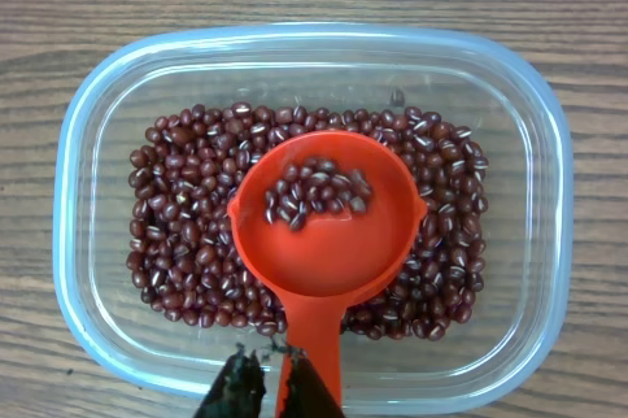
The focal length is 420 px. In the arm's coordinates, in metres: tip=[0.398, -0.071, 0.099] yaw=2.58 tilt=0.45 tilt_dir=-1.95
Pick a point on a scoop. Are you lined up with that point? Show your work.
Scoop: at (327, 265)
Spot straight below the gripper: (289, 339)
Error right in the picture ≈ 0.011 m
Error up in the picture ≈ 0.021 m
Picture right, in the arm's axes = (cos(yaw), sin(yaw)) = (cos(2.58), sin(2.58)) = (-0.846, 0.533)
Picture up, in the arm's axes = (-sin(yaw), cos(yaw)) = (-0.533, -0.846)
Move = error right × picture right + error up × picture up = 0.011 × (-0.846, 0.533) + 0.021 × (-0.533, -0.846) = (-0.020, -0.012) m
Goal = tip + move = (0.398, -0.071) + (-0.020, -0.012) = (0.378, -0.083) m
Length of the move = √((-0.020)² + (-0.012)²) = 0.023 m
Lined up (within 0.02 m)? 0.023 ≥ 0.02, so no
